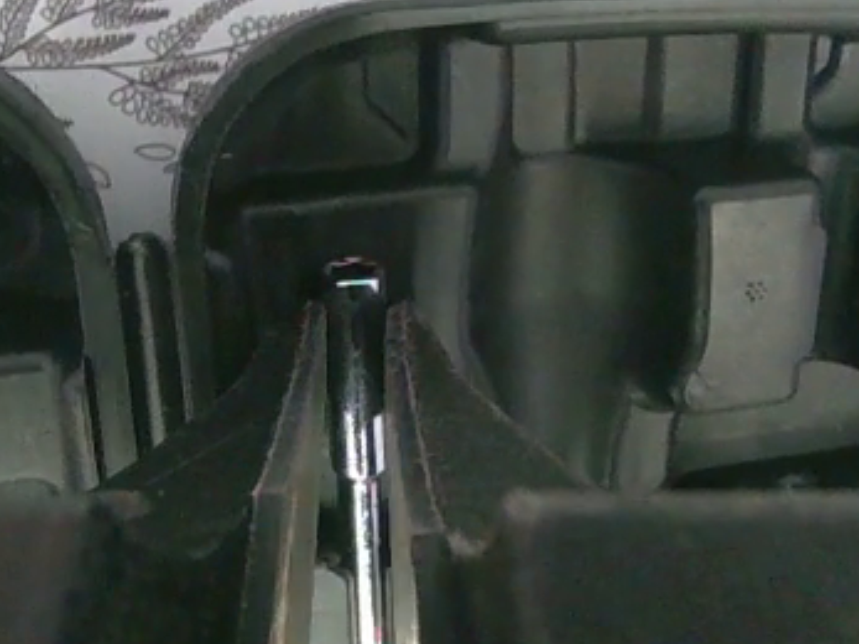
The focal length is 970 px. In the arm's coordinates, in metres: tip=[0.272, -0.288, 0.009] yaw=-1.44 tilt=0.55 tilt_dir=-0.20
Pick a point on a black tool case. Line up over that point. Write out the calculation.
Black tool case: pixel (721, 239)
Where the gripper would land: (353, 323)
Gap right in the image ≈ 0.057 m
Gap up in the image ≈ 0.013 m
Image right, in the arm's axes = (cos(yaw), sin(yaw)) = (cos(-1.44), sin(-1.44)) = (0.130, -0.991)
Image up, in the arm's axes = (-sin(yaw), cos(yaw)) = (0.991, 0.130)
Move = gap right × image right + gap up × image up = 0.057 × (0.130, -0.991) + 0.013 × (0.991, 0.130) = (0.020, -0.055) m
Goal = tip + move = (0.272, -0.288) + (0.020, -0.055) = (0.292, -0.343) m
Distance to move = √(0.020² + (-0.055)²) = 0.059 m
Lined up to begin with (within 0.02 m)? 0.059 ≥ 0.02, so no
